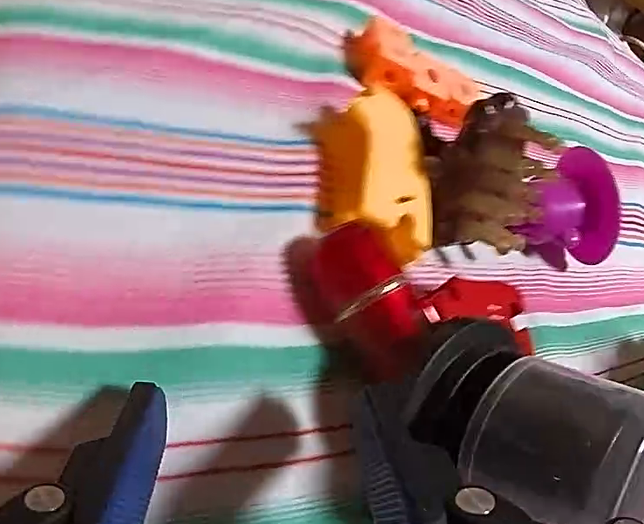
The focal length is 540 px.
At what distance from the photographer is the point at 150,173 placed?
0.545ft

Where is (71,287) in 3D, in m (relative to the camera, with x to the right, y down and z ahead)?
(-0.069, 0.007, 0.137)

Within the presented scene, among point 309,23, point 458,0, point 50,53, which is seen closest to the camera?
point 50,53

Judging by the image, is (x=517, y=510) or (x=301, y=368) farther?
(x=301, y=368)

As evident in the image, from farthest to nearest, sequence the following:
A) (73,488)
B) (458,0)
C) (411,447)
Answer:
(458,0), (411,447), (73,488)

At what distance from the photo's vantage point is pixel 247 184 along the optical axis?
18.3 centimetres

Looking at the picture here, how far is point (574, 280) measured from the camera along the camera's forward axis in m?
0.260

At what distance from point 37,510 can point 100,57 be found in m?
0.168

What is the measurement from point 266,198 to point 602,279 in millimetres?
205

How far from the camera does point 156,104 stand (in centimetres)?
18.2

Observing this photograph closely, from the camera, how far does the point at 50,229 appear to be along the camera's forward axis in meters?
0.142

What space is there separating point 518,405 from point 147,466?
9.1 centimetres

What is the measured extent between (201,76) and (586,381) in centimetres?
17.3

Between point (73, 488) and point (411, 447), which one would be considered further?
point (411, 447)

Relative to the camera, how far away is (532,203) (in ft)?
0.694

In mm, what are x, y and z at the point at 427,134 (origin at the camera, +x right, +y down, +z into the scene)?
(44, -51, 211)

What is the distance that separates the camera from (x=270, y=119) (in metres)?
0.205

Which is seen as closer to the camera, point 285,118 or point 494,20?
point 285,118

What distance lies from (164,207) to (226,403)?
0.211 ft

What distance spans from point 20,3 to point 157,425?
0.599 feet

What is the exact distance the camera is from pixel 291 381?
155mm

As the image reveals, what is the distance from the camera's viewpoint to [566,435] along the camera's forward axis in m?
0.117

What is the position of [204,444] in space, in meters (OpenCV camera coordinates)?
(-0.030, 0.048, 0.134)
